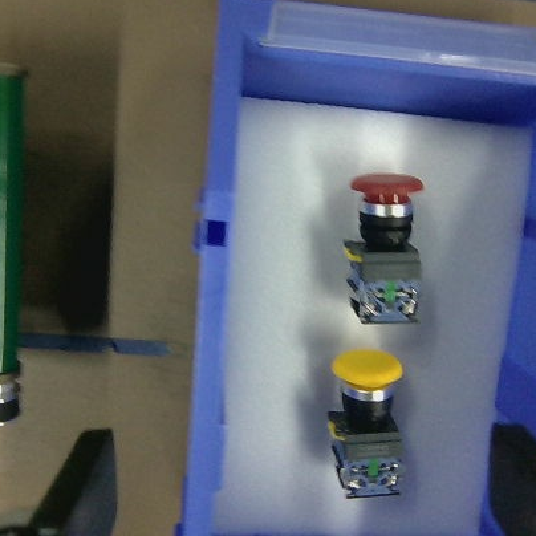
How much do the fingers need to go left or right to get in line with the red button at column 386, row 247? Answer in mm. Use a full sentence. Centering the tool tip on the red button at column 386, row 247 calls for a sideways translation of 59 millimeters to the right.
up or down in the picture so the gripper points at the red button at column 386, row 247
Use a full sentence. In my own camera frame, to point at the red button at column 386, row 247 I have to go up.
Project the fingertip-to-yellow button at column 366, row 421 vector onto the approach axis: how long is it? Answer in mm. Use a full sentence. Along where the gripper points, the separation between its tips and the yellow button at column 366, row 421 is 175 millimeters.
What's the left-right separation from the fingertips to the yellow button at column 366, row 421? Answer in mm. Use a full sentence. The side offset from the fingertips to the yellow button at column 366, row 421 works out to 50 millimeters to the right.
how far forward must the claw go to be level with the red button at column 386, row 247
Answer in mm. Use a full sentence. Looking down the gripper's axis, the fingertips are behind the red button at column 386, row 247 by 173 millimeters.
